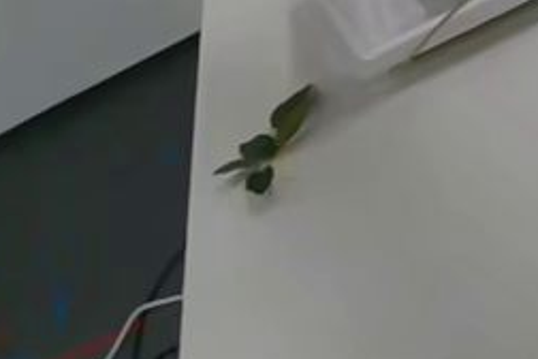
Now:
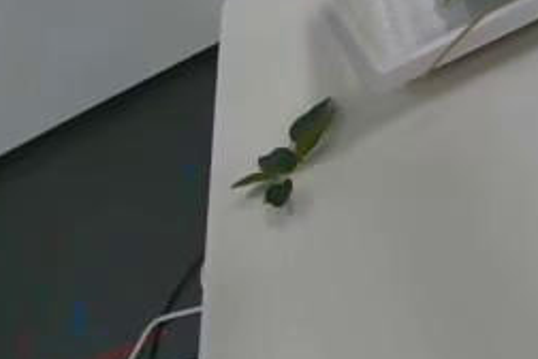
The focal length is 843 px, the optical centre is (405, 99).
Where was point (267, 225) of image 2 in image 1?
[249, 212]
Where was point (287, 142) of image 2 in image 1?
[268, 128]
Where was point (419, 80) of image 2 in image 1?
[402, 66]
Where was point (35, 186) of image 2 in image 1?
[17, 175]
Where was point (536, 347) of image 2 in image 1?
[516, 331]
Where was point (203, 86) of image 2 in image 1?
[186, 74]
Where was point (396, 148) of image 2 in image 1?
[377, 134]
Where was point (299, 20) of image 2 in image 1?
[281, 6]
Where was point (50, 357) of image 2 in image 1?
[33, 346]
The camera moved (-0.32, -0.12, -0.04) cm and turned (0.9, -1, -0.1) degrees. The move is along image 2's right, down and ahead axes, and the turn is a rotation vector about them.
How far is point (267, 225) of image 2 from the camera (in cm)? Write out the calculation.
Same point in image 1: (249, 212)
Lens distortion: small
Without the rotation = (249, 212) rotated by (-0.9, 1, 0.1) degrees = (264, 225)
Shift in x = 264 - 267 = -3 px, too small to triangulate
Estimated depth ~ 75.6 cm
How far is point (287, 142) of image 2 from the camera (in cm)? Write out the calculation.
Same point in image 1: (268, 128)
Lens distortion: small
Without the rotation = (268, 128) rotated by (-0.9, 1, 0.1) degrees = (283, 141)
Shift in x = 283 - 287 = -4 px, too small to triangulate
Estimated depth ~ 84.2 cm
